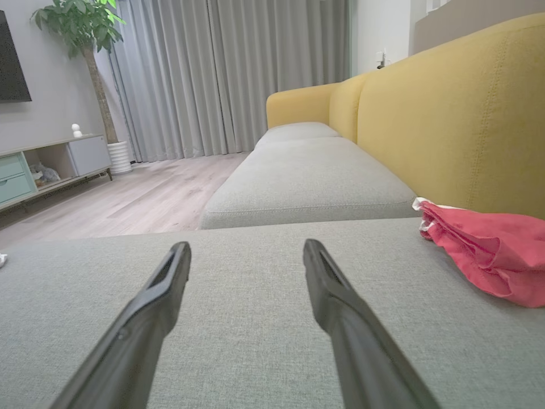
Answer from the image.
So how far away from us is the spot at <24, 95> in this picture in meters? Just the number.
2.26
Estimate how far from the lens the spot at <91, 22> is. (in meters) Just the number.
2.80
Camera distance of the spot at <432, 304> in meters? Just the number.
0.27
Estimate the extra distance from the camera to the spot at <139, 154> compared with the spot at <22, 103>. (in meters) Just the number.
1.68
What depth does the camera see the spot at <533, 205> at in meters? Just the number.
0.58
